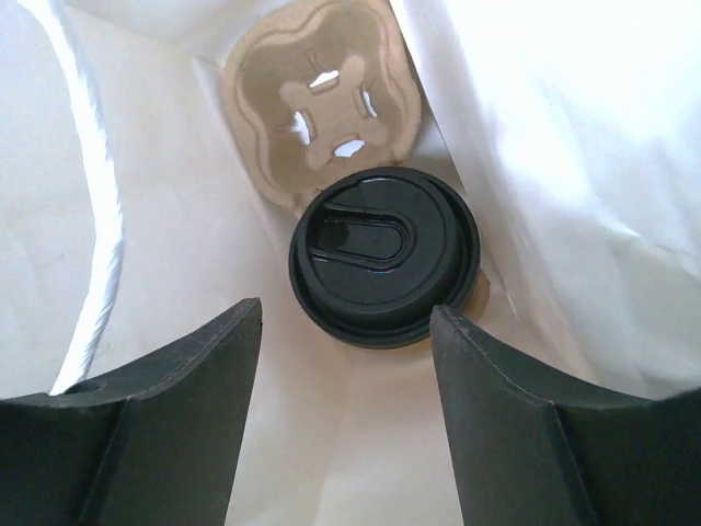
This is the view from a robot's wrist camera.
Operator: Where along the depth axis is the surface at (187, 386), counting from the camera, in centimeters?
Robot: The camera is 8.4 cm from the surface at (187, 386).
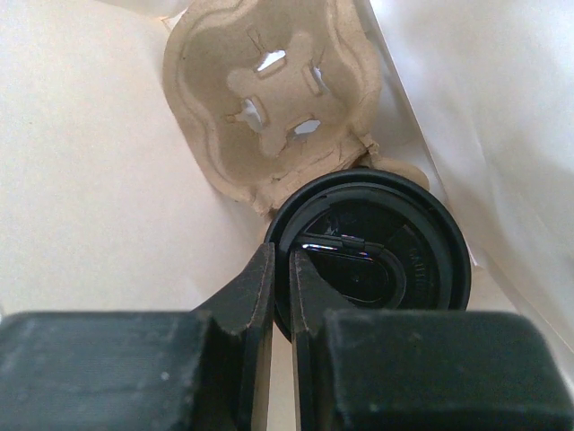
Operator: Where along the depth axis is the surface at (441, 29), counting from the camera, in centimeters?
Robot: The camera is 20.4 cm from the surface at (441, 29).
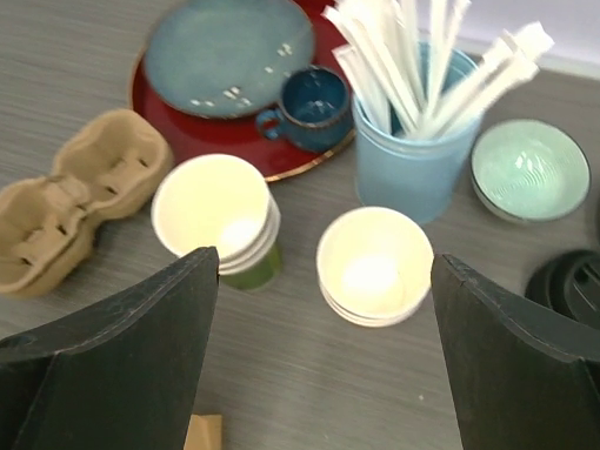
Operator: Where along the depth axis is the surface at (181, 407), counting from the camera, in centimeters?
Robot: The camera is 12.1 cm from the surface at (181, 407).
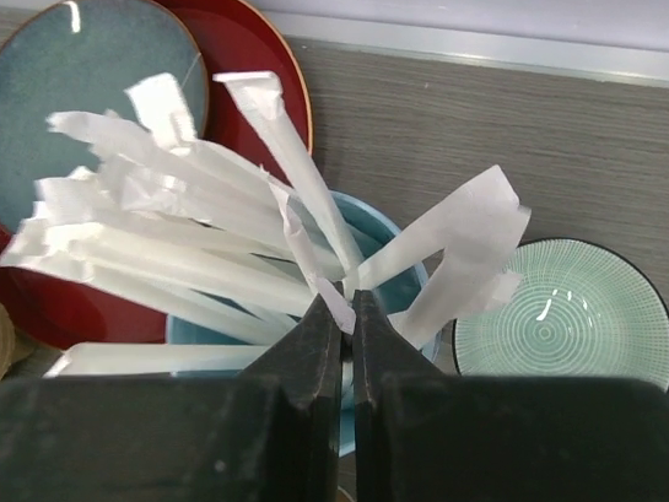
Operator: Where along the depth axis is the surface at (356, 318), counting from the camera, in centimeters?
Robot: The camera is 11.4 cm from the surface at (356, 318).
